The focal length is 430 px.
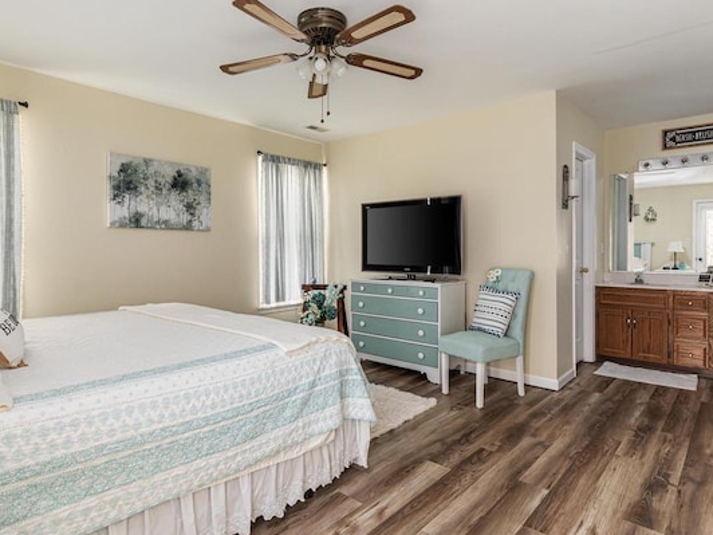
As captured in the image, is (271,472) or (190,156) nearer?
(271,472)

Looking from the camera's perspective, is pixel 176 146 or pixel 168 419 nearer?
pixel 168 419

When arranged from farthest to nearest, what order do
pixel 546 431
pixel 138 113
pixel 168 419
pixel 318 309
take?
pixel 318 309, pixel 138 113, pixel 546 431, pixel 168 419

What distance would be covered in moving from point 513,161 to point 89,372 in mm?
3686

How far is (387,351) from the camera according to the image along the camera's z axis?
4.38 meters

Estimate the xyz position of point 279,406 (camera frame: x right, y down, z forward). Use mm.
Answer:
(-354, 632, 1997)

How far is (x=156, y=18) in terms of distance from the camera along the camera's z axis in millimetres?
2418

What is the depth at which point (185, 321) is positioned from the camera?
106 inches

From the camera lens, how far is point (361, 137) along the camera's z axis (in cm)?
524

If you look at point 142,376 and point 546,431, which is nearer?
point 142,376

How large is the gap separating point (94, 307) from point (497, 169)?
12.4 ft

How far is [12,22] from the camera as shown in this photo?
2436mm

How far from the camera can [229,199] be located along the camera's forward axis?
4532mm

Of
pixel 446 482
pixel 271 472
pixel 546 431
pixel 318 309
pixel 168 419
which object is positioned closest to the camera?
pixel 168 419

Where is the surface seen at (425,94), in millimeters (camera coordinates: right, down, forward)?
(607, -1531, 3783)

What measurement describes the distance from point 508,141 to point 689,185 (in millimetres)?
2157

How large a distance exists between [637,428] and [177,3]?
394cm

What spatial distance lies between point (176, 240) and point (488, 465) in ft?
10.6

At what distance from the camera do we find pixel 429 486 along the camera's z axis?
2339mm

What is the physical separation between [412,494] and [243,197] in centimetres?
342

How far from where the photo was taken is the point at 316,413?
217 cm

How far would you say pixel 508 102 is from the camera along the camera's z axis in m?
3.99

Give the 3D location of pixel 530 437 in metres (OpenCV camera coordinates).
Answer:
(1.13, 1.11, 2.93)
